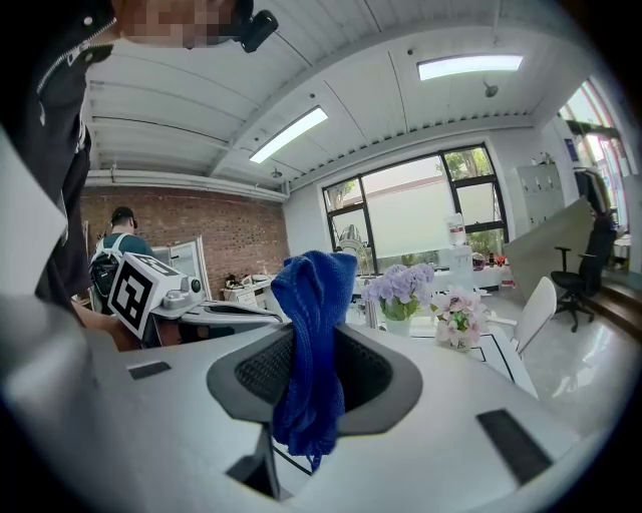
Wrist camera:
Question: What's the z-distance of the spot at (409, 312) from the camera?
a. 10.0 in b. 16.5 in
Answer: a

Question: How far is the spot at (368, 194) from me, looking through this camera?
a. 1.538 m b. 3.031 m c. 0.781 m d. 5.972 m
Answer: b

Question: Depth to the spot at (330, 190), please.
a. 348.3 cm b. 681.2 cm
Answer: a

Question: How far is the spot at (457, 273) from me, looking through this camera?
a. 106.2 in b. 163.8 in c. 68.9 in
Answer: c

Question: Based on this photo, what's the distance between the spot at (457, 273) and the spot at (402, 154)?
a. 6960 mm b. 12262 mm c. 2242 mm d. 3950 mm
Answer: c

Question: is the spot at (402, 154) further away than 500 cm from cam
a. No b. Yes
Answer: a

